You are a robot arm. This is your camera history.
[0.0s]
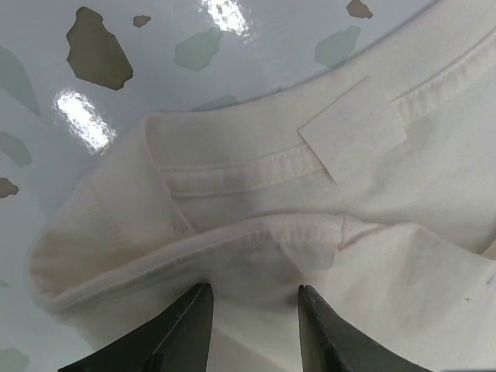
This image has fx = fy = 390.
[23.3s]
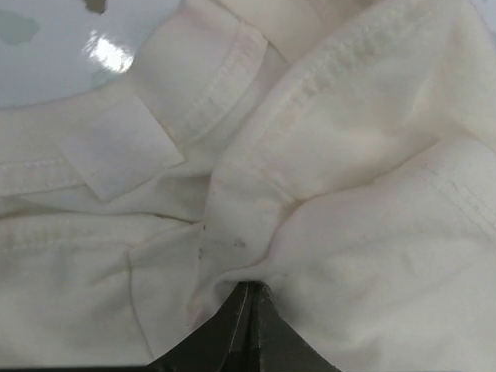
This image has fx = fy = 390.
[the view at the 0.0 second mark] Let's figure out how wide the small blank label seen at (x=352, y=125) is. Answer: 3.1cm.
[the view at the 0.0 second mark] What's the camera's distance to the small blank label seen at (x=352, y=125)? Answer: 13.6cm.
